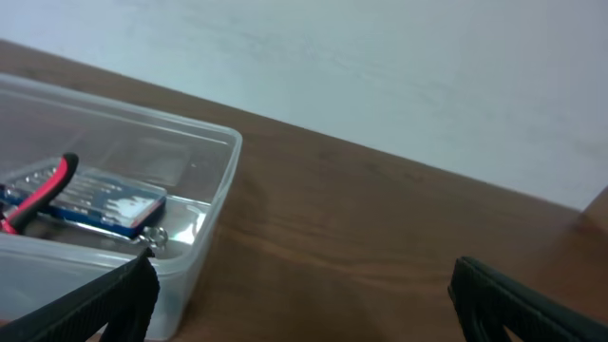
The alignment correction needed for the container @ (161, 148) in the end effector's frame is 15.3 cm left and 4.7 cm down.
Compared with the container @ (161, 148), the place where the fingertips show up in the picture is lower.
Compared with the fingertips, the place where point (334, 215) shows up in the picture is higher.
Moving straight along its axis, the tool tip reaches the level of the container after 24.1 cm.
